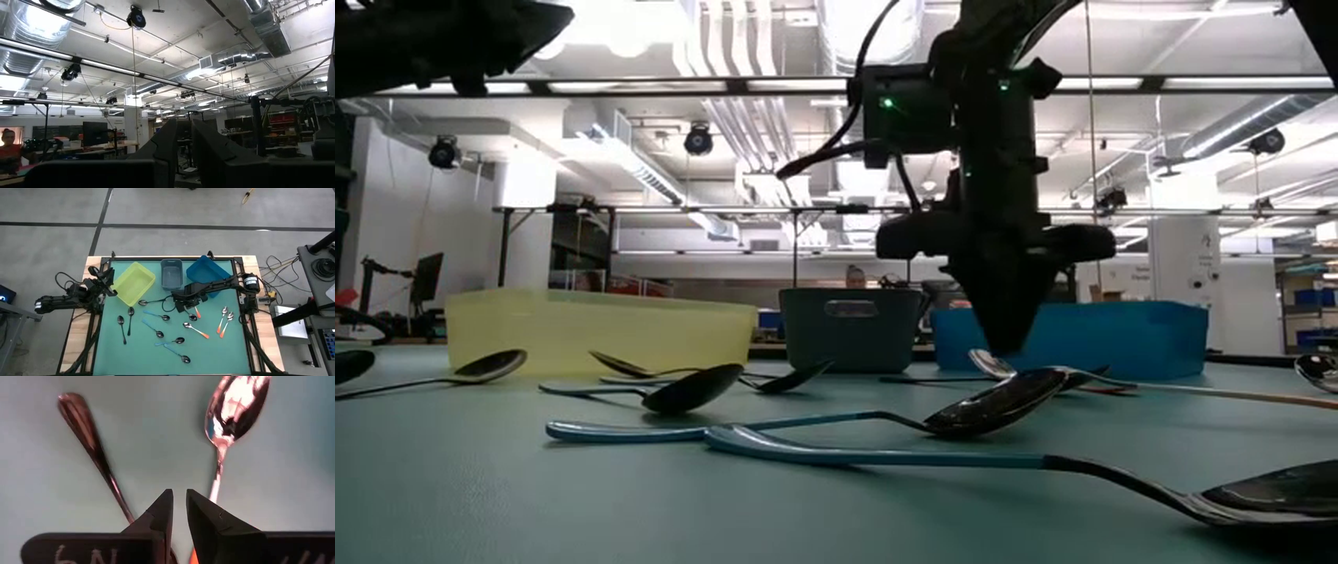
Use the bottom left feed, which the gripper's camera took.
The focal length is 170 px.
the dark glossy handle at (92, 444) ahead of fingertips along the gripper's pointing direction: 2 centimetres.
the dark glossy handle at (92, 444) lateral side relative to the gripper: Left.
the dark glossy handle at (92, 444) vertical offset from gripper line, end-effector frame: Up: 3 centimetres.
